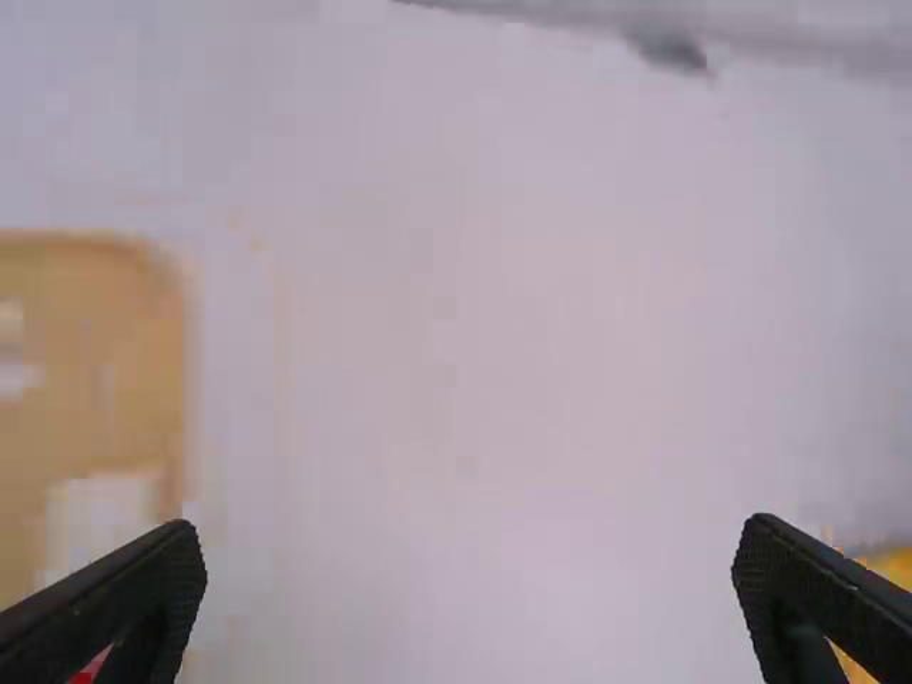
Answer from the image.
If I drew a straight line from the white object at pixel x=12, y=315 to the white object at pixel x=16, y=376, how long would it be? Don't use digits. three centimetres
